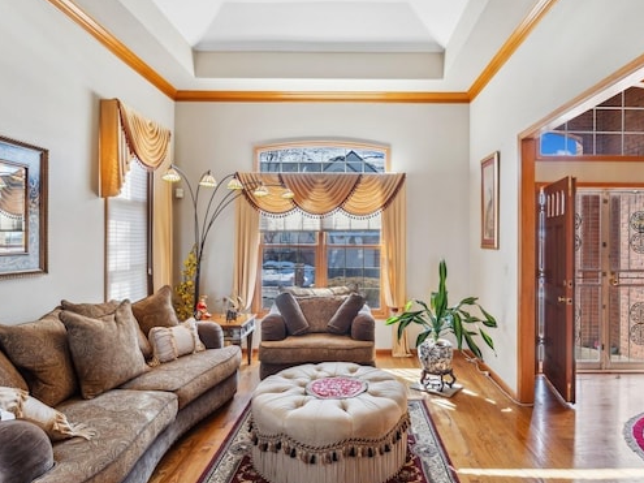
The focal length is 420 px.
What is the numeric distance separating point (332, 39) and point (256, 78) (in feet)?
3.08

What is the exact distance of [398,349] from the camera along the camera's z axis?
5.04 metres

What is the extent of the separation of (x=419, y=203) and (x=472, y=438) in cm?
293

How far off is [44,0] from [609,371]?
20.3ft

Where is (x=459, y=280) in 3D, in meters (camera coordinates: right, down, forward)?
(1.73, 0.49, 5.12)

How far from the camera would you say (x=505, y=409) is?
3460mm

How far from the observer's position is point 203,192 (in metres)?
5.32

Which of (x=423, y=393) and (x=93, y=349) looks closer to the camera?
(x=93, y=349)

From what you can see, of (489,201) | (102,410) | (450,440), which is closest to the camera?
(102,410)

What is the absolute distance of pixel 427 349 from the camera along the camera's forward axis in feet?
13.0

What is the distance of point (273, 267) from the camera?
17.6 feet

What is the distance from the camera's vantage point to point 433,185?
5173 mm

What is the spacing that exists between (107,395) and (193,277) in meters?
2.56

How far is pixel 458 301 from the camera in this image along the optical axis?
5097 millimetres

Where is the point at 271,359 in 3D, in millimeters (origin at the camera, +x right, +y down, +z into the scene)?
(-471, 1122, 3963)

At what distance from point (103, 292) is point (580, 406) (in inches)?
170

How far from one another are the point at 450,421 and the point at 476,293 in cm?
201

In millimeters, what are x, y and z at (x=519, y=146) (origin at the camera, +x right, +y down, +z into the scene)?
(1749, -836, 3605)

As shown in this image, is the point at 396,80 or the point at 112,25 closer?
the point at 112,25

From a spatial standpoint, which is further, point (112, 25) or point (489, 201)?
point (489, 201)

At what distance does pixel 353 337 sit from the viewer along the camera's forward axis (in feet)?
13.3

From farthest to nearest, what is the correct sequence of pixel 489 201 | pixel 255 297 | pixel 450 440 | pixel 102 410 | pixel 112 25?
pixel 255 297, pixel 489 201, pixel 112 25, pixel 450 440, pixel 102 410

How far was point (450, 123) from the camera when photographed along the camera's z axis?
16.9 feet
